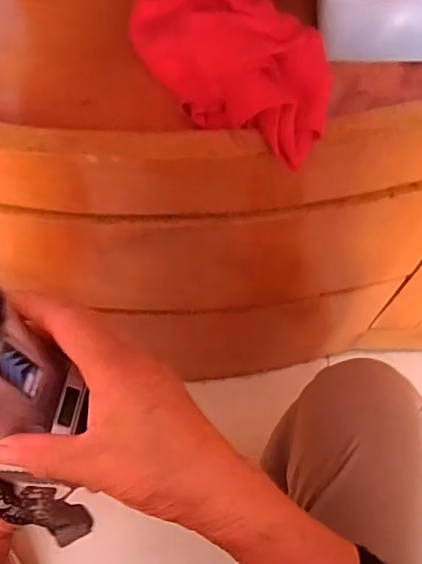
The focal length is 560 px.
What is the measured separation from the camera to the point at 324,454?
1.371 ft

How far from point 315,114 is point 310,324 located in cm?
44.6

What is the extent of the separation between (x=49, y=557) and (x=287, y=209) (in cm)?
58.0

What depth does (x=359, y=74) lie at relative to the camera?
484 millimetres

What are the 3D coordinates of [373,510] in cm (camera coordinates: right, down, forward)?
(11.8, 16.6, 38.1)

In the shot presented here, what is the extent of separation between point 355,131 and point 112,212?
195 millimetres

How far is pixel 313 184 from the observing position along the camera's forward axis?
473 millimetres

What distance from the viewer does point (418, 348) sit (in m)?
0.870

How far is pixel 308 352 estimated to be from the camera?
2.745ft

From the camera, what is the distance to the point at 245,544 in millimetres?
243

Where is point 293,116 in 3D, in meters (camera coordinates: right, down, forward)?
(0.054, -0.102, 0.416)

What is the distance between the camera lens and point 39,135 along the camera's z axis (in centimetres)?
43.1

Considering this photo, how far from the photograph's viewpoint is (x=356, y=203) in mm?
516

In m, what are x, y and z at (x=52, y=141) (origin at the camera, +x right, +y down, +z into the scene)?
(-0.116, -0.094, 0.434)

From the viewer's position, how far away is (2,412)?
0.245 metres

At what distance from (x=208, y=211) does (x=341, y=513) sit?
0.266 meters

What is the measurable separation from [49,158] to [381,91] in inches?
10.02

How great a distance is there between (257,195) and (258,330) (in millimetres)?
405
